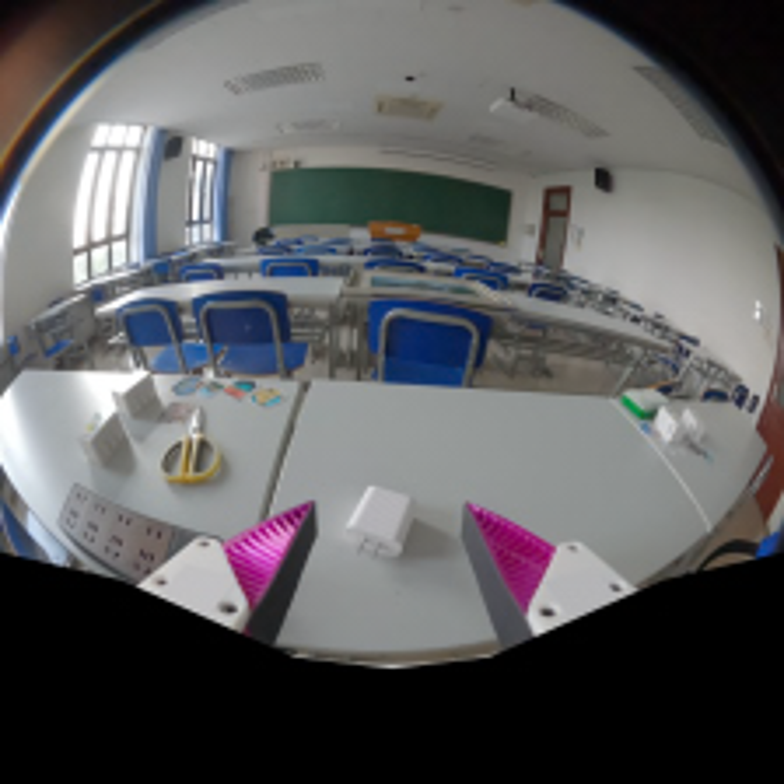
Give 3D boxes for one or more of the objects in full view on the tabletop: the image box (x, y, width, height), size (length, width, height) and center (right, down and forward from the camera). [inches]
1. white box: [346, 486, 67, 70], [2.0, 1.9, 1.2], [-0.4, 4.6, 9.8] in

